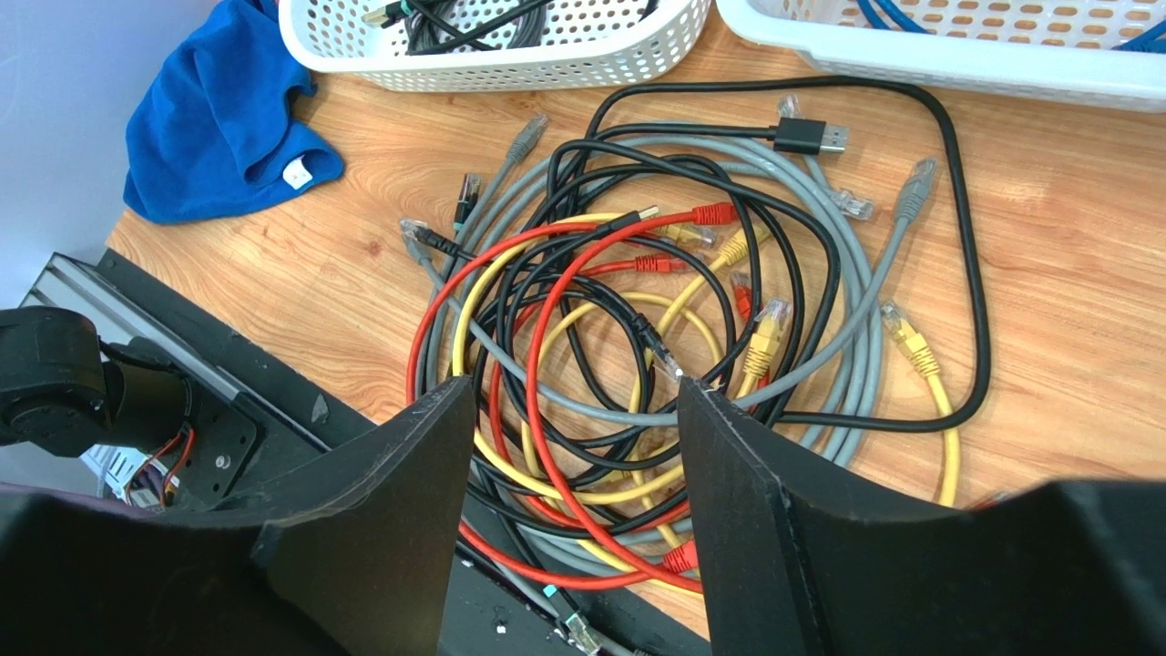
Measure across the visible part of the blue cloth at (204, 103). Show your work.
Actual size ~ 17.8 cm
Endpoints: (181, 42), (246, 213)
Size in the image = sqrt((246 - 181)**2 + (213 - 42)**2) = 183 px
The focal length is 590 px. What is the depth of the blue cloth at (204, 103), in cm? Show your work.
Depth = focal length * actual size / size in the image = 590 * 17.8 / 183 = 57.4 cm
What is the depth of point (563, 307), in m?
0.382
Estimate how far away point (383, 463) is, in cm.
9.1
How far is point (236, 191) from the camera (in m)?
0.550
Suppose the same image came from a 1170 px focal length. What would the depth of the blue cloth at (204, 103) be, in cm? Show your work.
Depth = focal length * actual size / size in the image = 1170 * 17.8 / 183 = 113.8 cm
